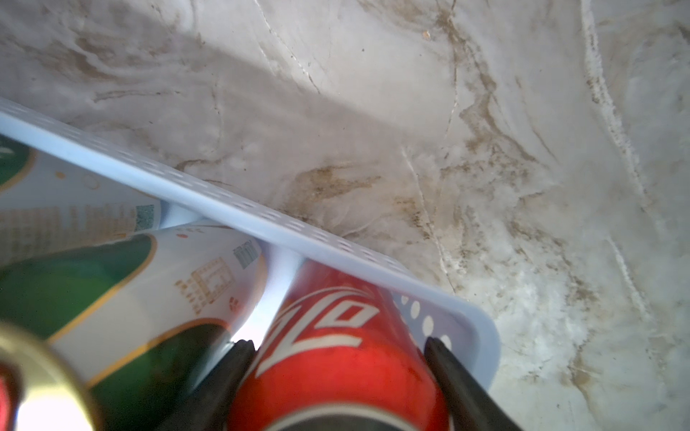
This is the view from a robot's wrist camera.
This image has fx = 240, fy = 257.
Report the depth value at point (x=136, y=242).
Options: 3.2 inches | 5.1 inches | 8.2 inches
3.2 inches
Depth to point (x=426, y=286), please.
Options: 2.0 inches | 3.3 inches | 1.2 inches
3.3 inches
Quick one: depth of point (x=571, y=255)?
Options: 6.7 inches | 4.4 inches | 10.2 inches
6.7 inches
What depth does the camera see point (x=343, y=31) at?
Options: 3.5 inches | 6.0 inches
6.0 inches
